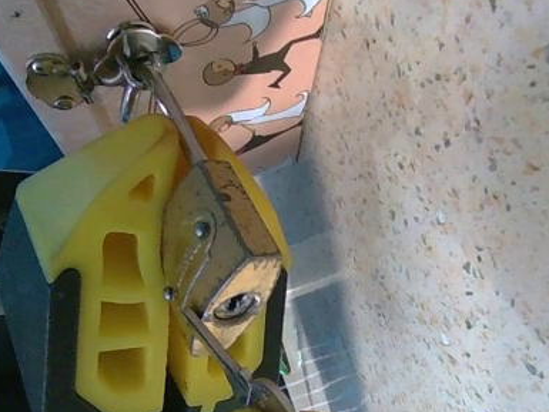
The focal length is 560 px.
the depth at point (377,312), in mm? 208 millimeters
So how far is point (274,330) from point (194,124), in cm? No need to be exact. 5 centimeters
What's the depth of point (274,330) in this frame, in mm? 134 millimeters
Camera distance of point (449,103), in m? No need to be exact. 0.11 meters
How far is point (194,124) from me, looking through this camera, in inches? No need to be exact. 5 inches
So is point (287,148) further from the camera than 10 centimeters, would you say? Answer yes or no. yes
